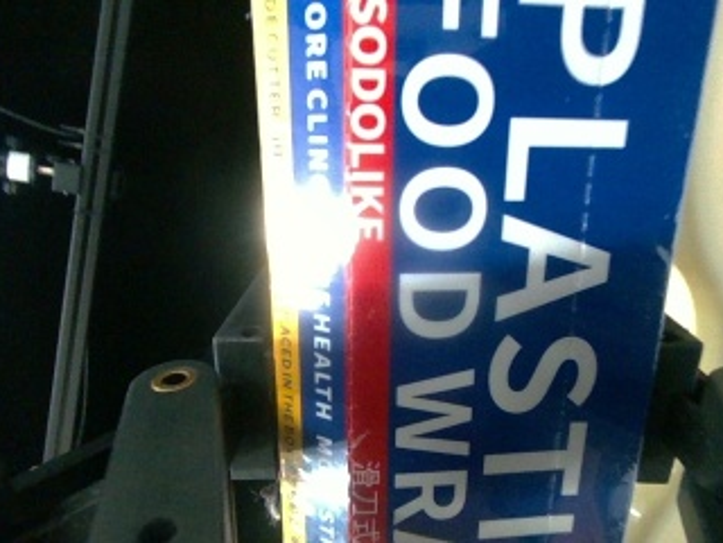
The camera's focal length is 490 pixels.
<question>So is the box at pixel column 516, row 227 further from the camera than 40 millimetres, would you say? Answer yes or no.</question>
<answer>yes</answer>
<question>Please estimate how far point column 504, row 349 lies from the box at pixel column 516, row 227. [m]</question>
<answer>roughly 0.017 metres</answer>
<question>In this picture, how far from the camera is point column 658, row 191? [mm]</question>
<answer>roughly 62 millimetres</answer>
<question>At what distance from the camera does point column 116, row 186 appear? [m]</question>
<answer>roughly 0.796 metres</answer>
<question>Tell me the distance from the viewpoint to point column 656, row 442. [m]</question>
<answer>roughly 0.078 metres</answer>
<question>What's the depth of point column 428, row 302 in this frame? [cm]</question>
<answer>roughly 6.6 centimetres</answer>
